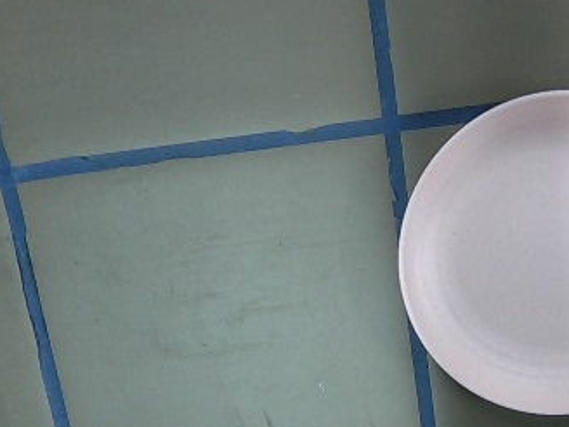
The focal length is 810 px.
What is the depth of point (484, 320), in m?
0.519
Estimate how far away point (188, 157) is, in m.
0.499
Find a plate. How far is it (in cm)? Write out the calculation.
Location: (562, 238)
Endpoints: (562, 91), (562, 413)
Size in pixels = 413 - 91 = 322 px
True size ~ 19.9 cm
Depth = focal length * true size / size in pixels = 810 * 19.9 / 322 = 50.1 cm
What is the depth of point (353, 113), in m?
0.495
